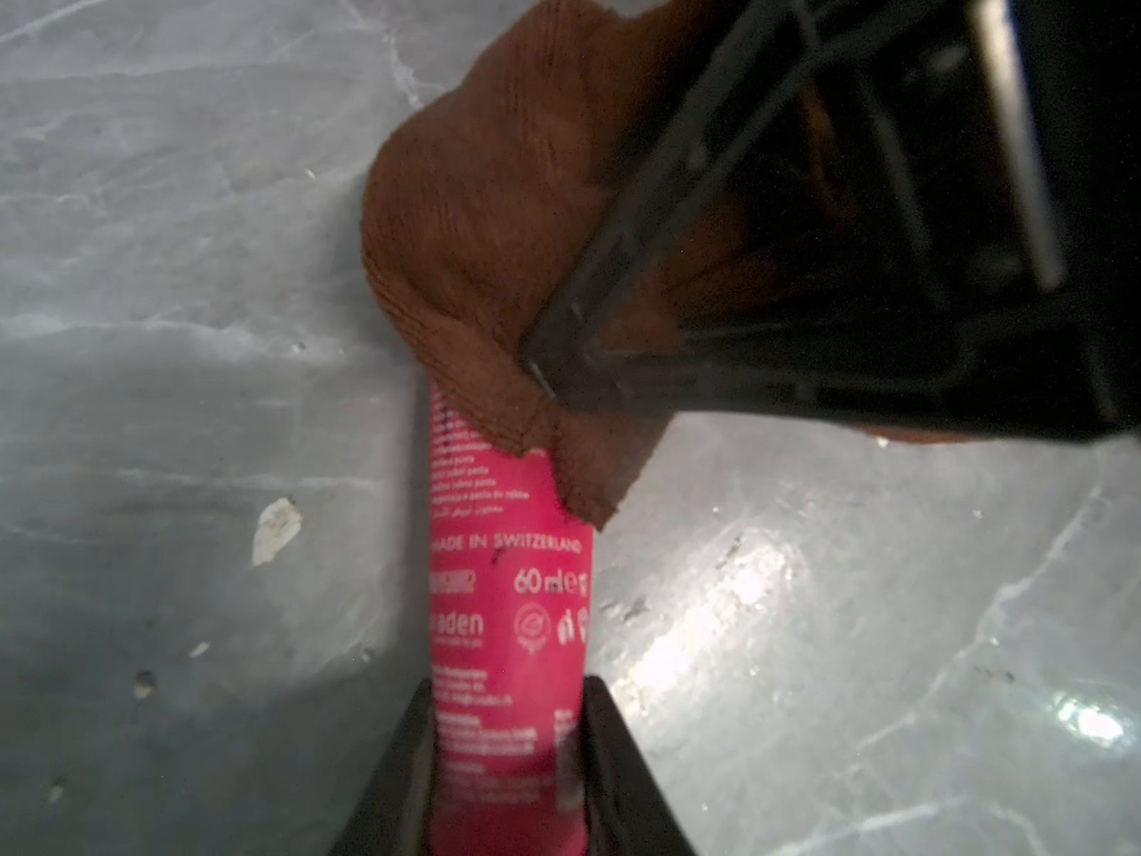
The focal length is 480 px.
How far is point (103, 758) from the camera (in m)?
0.09
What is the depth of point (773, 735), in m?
0.10
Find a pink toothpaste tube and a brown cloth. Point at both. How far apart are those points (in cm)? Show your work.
Pink toothpaste tube: pixel (509, 592), depth: about 8.6 cm
Brown cloth: pixel (487, 223), depth: about 9.0 cm
Difference in the image plane: about 6.4 cm
Depth difference = 9.0 - 8.6 = 0.4 cm
Straight-line distance = sqrt(difference in the image plane^2 + depth difference^2) = sqrt(6.4^2 + 0.4^2) = 6.4 cm
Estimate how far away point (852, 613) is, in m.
0.11
